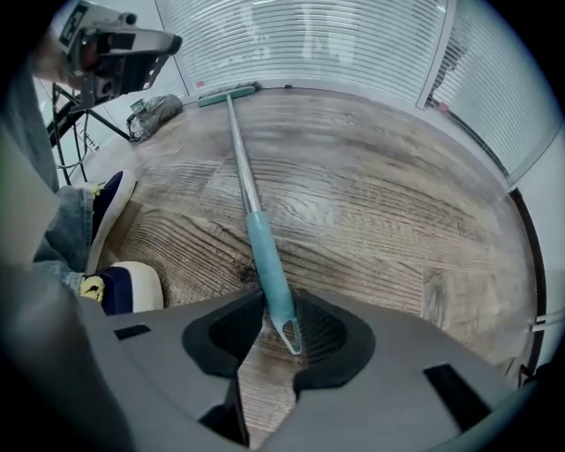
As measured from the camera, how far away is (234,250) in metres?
0.132

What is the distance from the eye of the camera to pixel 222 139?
23.0 centimetres

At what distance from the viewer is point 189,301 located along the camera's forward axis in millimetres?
111

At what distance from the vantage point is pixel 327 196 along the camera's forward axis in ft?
0.494

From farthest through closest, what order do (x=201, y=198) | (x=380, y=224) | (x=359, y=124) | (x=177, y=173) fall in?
(x=359, y=124), (x=177, y=173), (x=201, y=198), (x=380, y=224)

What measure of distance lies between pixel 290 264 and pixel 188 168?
0.778ft

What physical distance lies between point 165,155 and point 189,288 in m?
0.322

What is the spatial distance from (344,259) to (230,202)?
143 mm

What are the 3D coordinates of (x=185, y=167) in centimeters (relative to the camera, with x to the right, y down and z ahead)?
(-17.6, -10.5, 20.3)

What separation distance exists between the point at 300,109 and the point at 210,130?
229mm

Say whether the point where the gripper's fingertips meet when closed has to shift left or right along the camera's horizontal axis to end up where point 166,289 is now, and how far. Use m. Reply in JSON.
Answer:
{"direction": "left", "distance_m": 0.126}

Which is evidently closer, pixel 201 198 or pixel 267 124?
pixel 201 198

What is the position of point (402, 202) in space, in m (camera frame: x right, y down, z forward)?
(0.160, -0.029, 0.141)

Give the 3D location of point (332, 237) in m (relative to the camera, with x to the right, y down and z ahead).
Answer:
(0.051, 0.013, 0.130)

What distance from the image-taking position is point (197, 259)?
0.130 meters

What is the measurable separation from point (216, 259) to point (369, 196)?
0.630 feet

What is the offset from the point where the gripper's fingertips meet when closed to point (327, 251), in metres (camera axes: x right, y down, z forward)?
(0.051, -0.027, 0.017)

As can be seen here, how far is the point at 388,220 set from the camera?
133 mm

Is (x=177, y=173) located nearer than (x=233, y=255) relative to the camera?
No

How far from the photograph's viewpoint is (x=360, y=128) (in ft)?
0.726

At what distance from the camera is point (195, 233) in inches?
5.65

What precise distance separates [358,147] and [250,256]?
0.236 meters

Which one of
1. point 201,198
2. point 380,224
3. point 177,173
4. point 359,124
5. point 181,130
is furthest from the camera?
point 181,130

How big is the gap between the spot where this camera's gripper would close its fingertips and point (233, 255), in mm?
53

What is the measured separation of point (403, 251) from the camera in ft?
0.383

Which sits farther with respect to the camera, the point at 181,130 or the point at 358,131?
the point at 181,130
